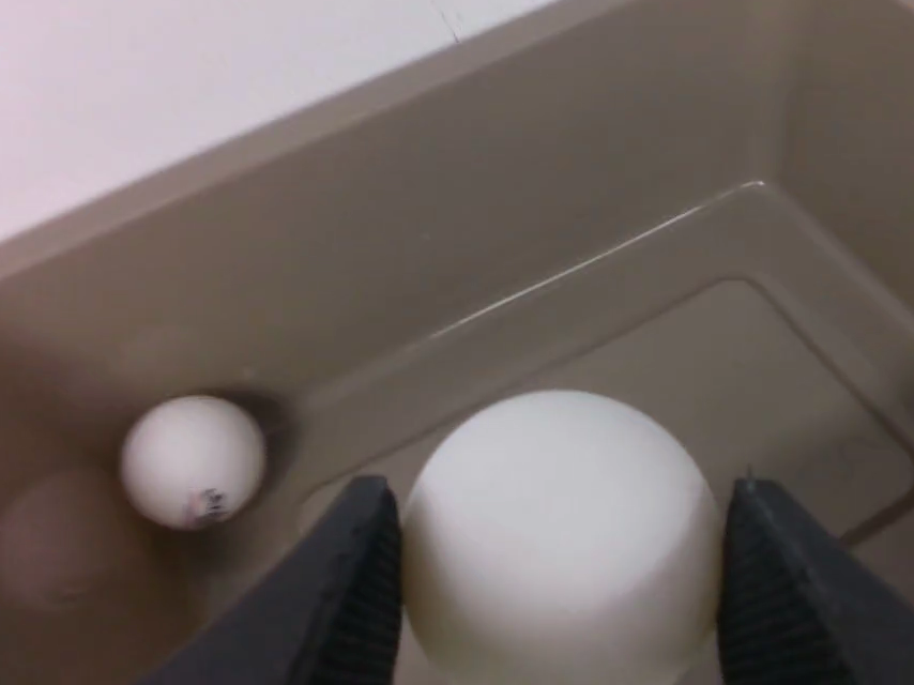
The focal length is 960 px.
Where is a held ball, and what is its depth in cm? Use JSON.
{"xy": [562, 535], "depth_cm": 10.5}
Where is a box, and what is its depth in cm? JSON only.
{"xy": [369, 145], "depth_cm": 29.5}
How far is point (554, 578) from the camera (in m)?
0.103
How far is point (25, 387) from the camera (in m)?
0.284
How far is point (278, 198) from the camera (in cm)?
29.1
